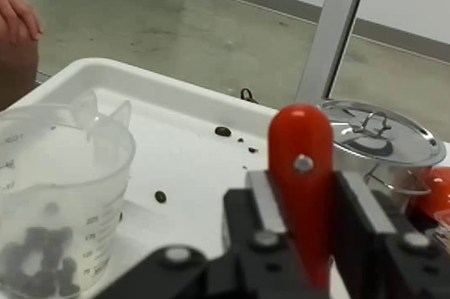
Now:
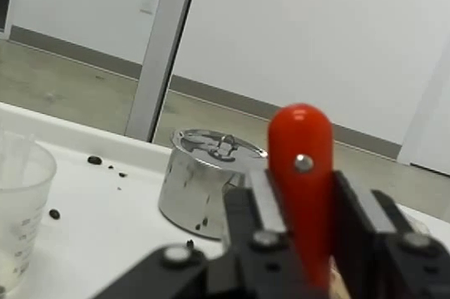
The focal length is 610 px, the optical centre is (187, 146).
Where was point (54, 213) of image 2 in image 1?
[160, 196]
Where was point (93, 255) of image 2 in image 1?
hidden
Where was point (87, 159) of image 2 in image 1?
[215, 129]
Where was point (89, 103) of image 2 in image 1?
[268, 52]
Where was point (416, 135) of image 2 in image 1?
out of view
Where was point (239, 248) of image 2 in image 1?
on the gripper
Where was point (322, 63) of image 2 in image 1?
out of view
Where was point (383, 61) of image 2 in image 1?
out of view
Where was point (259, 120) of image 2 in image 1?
out of view
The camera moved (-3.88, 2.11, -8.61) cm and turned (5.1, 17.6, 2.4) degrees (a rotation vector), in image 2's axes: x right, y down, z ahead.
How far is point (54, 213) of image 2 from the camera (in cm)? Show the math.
In image 1: (160, 196)
Lens distortion: small
Without the rotation = (160, 196) rotated by (-5.1, -17.6, -2.4) degrees = (-35, 262)
Disparity in x = -35 - 54 = -89 px
Pixels from centre = -35 - 187 = -222 px
Depth = (focal length · move right - pixels from centre · move ahead) / disparity = (610 · (-3.88) - (-222) · (-8.61)) / (-89) = (-2366.8 - 1911.42) / (-89) = -4278.22 / (-89) = 48.1 cm
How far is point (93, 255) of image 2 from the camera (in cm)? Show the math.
In image 1: hidden, so can't triangulate
Estimated depth ≈ 44.4 cm
